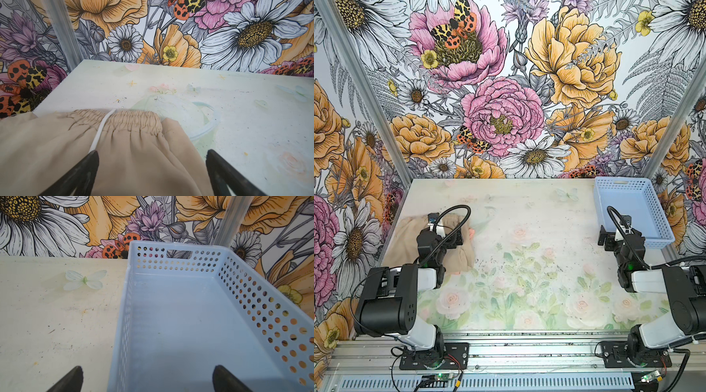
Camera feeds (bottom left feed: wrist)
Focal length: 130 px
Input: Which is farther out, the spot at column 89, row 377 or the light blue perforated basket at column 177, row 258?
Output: the light blue perforated basket at column 177, row 258
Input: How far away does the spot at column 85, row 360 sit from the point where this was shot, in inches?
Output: about 7.4 in
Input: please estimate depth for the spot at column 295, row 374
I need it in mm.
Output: about 195 mm
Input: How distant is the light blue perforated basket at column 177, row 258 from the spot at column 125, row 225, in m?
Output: about 0.180 m
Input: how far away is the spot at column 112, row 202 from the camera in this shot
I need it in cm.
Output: about 34.7 cm
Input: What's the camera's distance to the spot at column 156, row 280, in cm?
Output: about 35.2 cm
